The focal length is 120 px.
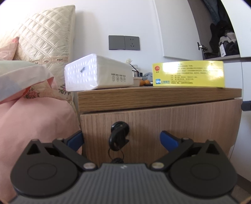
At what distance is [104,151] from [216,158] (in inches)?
4.82

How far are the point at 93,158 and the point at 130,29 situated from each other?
657 mm

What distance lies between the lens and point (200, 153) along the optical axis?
63 mm

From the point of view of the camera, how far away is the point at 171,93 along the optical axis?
0.152 meters

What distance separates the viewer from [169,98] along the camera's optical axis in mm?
153

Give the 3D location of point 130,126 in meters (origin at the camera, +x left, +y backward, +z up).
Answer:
(-0.006, -0.140, -0.027)

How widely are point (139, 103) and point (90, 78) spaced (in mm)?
87

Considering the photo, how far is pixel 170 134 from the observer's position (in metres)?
0.119

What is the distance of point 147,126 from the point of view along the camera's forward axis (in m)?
0.144

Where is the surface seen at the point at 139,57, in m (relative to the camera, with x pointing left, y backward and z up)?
(-0.081, -0.596, 0.254)

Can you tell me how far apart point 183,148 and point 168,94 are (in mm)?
91

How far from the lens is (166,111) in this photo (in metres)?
0.148

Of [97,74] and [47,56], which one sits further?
[47,56]

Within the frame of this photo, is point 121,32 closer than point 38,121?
No

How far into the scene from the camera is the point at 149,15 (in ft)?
1.856

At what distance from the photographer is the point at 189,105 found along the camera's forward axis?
15.5 centimetres
